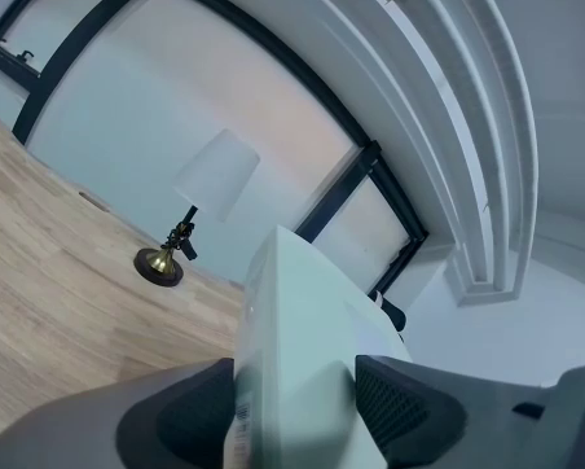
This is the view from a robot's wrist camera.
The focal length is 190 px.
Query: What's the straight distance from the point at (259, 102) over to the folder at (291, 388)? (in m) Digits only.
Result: 1.099
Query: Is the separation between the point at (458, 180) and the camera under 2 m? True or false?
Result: True.
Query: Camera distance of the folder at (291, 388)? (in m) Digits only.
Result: 0.064
